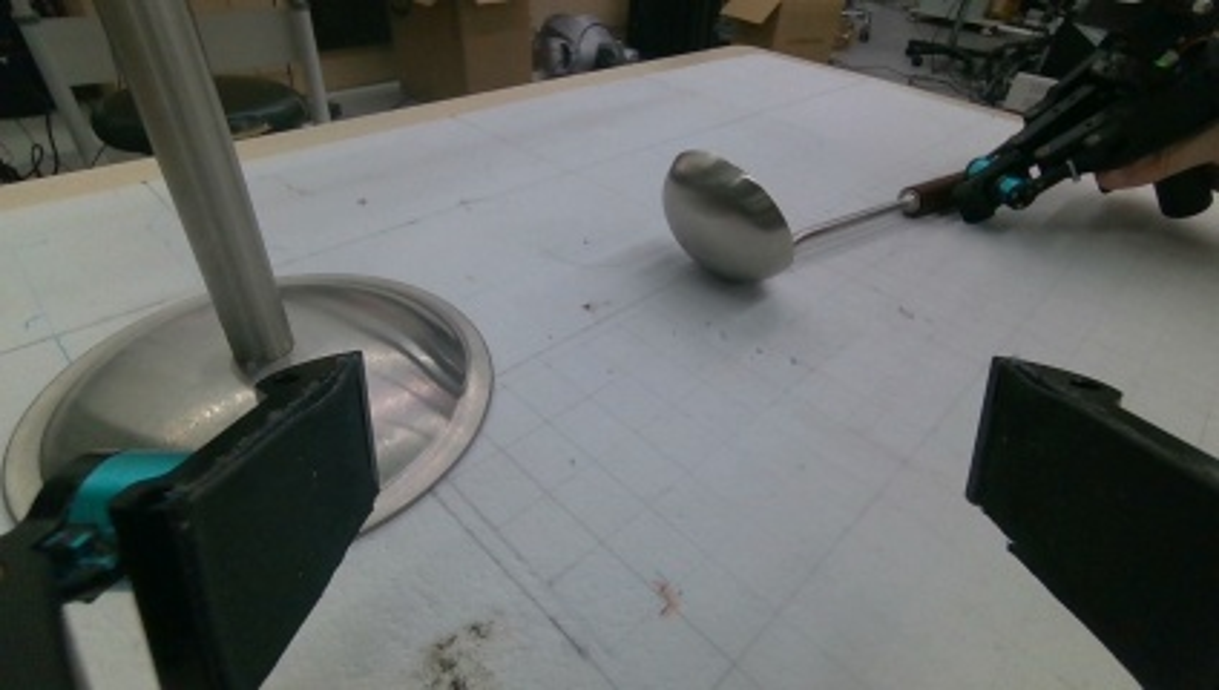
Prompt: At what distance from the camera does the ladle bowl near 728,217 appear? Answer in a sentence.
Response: The distance between the lens and the ladle bowl near 728,217 is 26.6 centimetres.

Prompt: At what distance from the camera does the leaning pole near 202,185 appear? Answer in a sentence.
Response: The distance between the lens and the leaning pole near 202,185 is 17.2 centimetres.

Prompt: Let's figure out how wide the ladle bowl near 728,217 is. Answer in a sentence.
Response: In reality, the ladle bowl near 728,217 is 6.7 centimetres wide.

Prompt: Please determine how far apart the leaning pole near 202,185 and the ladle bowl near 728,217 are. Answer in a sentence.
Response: The segment joining the leaning pole near 202,185 and the ladle bowl near 728,217 has a length of 18.9 centimetres.

